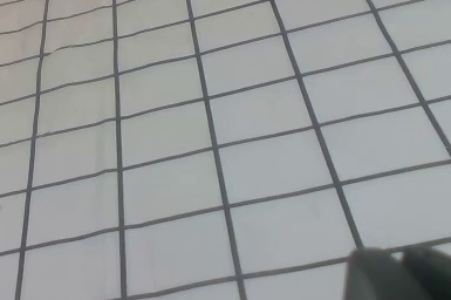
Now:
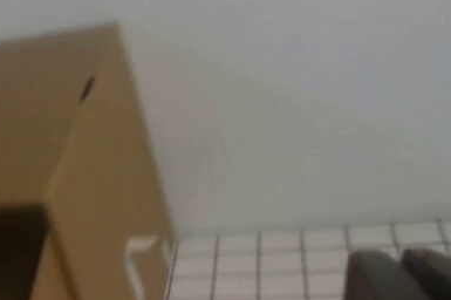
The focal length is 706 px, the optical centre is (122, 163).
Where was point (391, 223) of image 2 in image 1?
out of view
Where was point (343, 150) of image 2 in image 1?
out of view
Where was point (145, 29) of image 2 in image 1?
out of view
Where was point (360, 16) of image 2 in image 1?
out of view
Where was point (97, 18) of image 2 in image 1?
out of view
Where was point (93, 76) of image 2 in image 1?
out of view
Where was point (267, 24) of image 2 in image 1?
out of view
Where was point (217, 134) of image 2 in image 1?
out of view
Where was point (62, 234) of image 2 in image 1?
out of view
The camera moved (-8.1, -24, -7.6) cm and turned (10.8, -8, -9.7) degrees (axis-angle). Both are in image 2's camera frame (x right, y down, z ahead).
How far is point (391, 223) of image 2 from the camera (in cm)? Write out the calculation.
In image 1: out of view, so can't triangulate
Depth: about 76.2 cm
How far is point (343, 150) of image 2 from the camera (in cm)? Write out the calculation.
In image 1: out of view, so can't triangulate
Depth: about 72.1 cm
